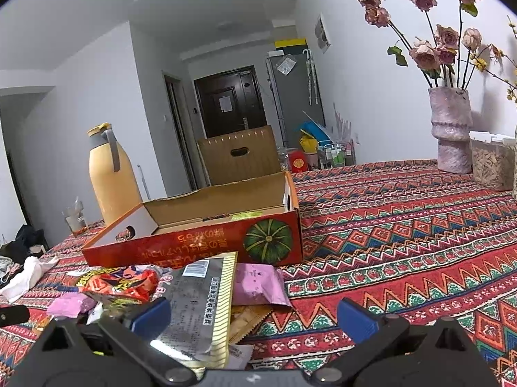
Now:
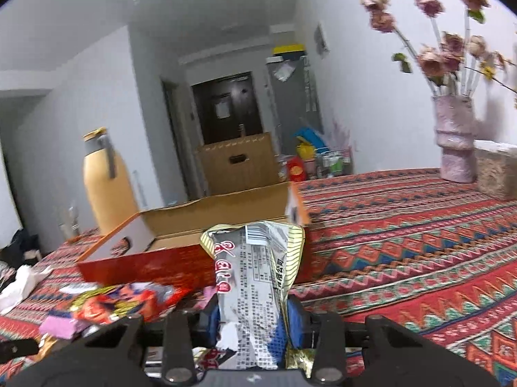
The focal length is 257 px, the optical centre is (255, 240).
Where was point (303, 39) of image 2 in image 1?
[304, 33]
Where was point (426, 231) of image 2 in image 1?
[417, 218]
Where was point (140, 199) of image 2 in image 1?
[143, 191]
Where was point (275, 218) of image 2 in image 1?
[273, 207]
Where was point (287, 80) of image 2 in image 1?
[289, 73]
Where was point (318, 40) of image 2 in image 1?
[319, 34]
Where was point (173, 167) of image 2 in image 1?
[176, 161]
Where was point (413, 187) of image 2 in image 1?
[408, 177]
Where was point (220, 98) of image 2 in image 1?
[223, 92]
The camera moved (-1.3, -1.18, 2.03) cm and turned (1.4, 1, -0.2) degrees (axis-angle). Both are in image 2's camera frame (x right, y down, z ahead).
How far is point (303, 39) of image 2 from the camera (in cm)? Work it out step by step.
In image 1: (304, 33)
Lens distortion: too large to triangulate
Depth ≈ 232.1 cm
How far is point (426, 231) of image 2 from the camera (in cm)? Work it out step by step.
In image 1: (417, 218)
Lens distortion: too large to triangulate
Depth ≈ 32.5 cm
